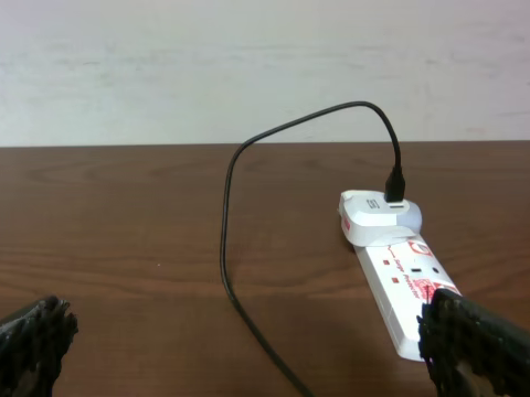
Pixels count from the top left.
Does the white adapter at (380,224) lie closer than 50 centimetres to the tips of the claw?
yes
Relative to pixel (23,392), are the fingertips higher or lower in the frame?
higher
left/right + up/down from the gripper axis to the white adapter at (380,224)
right 12.8 centimetres, down 8.8 centimetres
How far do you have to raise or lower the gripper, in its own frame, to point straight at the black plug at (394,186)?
down 6.0 centimetres
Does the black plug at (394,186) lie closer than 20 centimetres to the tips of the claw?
no
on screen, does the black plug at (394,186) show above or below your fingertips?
above
